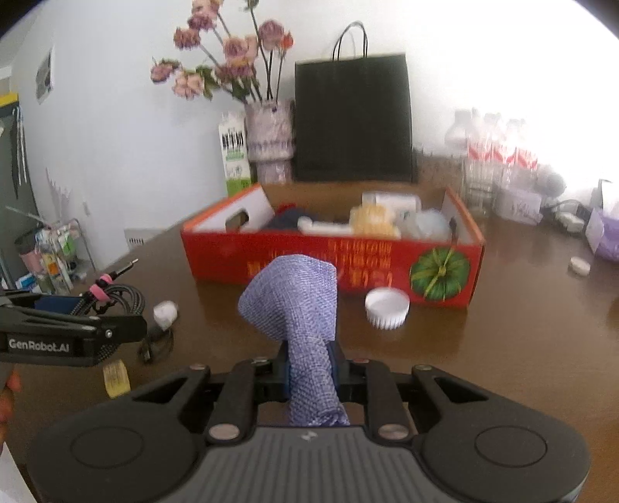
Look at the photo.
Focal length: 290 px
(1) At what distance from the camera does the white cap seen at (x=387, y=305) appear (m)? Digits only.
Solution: 0.256
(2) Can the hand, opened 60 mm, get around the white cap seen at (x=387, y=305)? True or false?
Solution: true
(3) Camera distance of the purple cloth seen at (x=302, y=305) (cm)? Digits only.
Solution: 14.1
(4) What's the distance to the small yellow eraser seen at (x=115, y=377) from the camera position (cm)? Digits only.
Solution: 19.4
